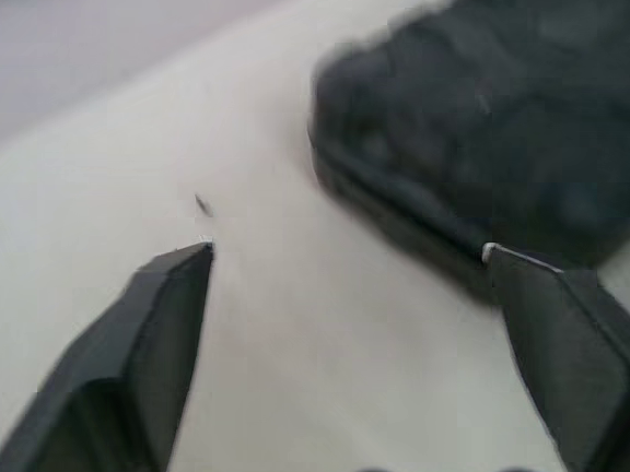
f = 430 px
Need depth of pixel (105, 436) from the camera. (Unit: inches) 2.5 inches
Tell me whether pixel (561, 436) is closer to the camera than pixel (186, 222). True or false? True
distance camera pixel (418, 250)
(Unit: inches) 7.3 inches
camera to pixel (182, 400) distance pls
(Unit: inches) 3.1 inches
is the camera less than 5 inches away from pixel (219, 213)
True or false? False
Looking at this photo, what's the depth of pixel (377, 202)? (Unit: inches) 7.3 inches
